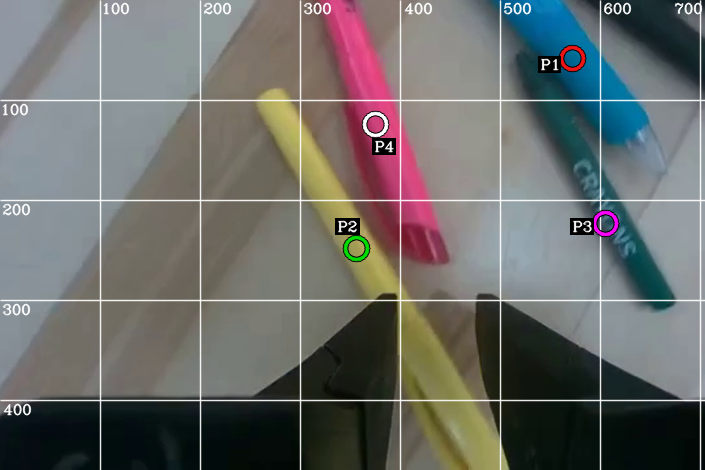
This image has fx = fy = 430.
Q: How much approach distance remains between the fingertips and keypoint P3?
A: ~0.025 meters
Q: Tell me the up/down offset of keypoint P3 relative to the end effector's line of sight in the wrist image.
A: up 0.015 meters
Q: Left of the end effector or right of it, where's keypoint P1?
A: right
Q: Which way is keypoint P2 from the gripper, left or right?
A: left
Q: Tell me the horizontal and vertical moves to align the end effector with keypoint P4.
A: left 0.016 meters; up 0.044 meters
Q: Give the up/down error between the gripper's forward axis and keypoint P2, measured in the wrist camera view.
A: up 0.011 meters
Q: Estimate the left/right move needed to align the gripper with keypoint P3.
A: right 0.052 meters
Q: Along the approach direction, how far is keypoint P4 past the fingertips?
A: ~0.025 meters
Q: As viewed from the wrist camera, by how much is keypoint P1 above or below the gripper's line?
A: up 0.061 meters
